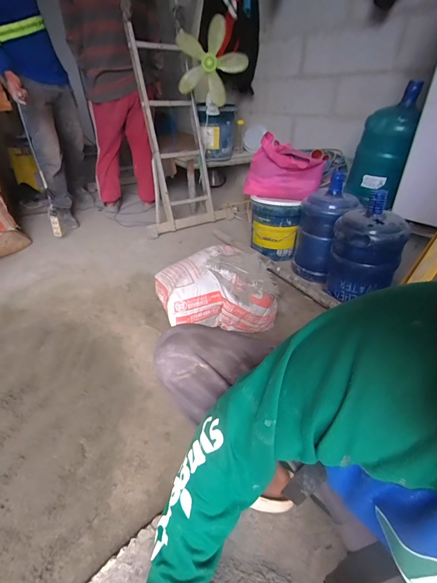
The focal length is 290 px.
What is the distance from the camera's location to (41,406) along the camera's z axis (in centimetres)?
87.0

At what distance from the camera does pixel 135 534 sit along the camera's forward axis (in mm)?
609

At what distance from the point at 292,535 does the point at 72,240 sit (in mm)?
1785

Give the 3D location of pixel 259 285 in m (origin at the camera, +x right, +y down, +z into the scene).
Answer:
(0.149, -0.021, 1.061)

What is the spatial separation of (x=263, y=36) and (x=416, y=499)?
2403mm

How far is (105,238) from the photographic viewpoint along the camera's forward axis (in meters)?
1.80

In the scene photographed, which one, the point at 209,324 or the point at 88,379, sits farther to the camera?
the point at 209,324

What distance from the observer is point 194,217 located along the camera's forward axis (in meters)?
1.95

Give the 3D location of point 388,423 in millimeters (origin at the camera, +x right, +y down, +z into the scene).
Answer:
(101, 78, 175)

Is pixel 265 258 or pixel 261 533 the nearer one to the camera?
pixel 261 533

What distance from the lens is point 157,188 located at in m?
1.80

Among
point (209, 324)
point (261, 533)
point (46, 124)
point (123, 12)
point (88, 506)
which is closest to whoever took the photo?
point (261, 533)

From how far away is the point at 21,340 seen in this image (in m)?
1.09

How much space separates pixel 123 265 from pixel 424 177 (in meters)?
1.40

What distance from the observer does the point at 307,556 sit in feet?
1.85

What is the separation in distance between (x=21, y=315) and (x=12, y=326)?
0.06 meters

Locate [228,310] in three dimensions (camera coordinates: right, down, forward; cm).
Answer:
(3.6, 6.7, 102.7)

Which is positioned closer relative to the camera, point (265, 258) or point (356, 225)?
point (356, 225)

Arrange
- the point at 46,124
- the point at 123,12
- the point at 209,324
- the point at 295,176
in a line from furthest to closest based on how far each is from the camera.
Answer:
the point at 46,124, the point at 123,12, the point at 295,176, the point at 209,324

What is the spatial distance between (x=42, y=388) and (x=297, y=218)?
1230 mm

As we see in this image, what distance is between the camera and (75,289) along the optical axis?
4.435 feet

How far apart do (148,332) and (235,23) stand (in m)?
2.05

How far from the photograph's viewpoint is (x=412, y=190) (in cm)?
118.6
